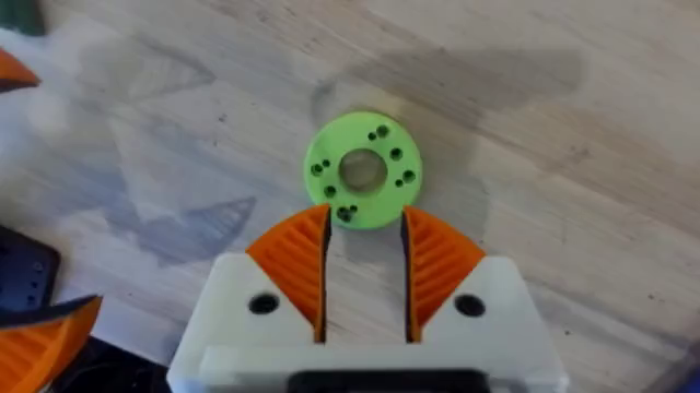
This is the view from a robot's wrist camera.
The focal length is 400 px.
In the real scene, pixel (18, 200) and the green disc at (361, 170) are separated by 11.8 in, point to point.
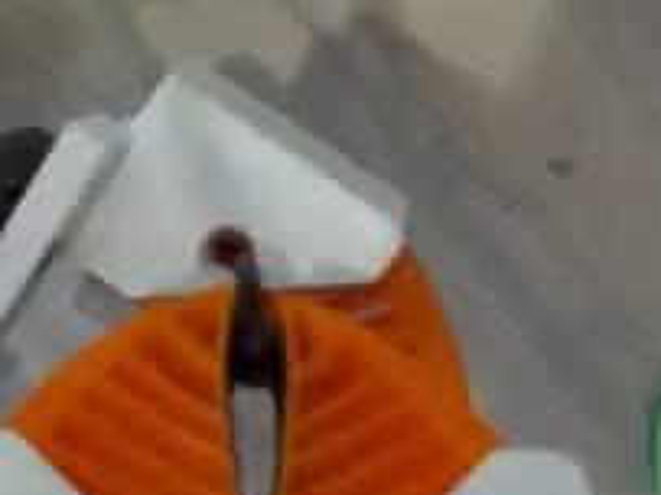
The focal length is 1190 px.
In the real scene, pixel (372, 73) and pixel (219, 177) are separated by 6.9 in, point to point.
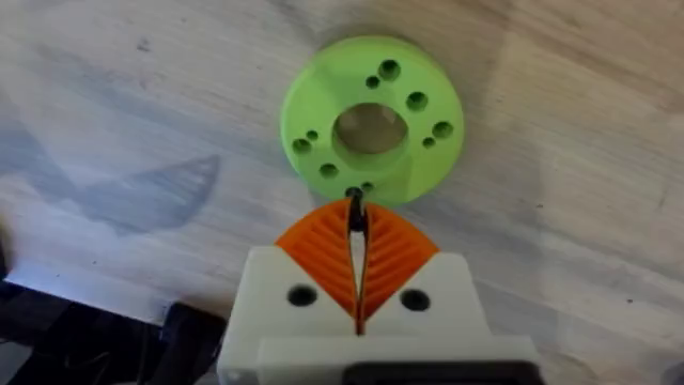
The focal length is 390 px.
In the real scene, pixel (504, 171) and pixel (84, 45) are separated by 9.0 in, point to point.
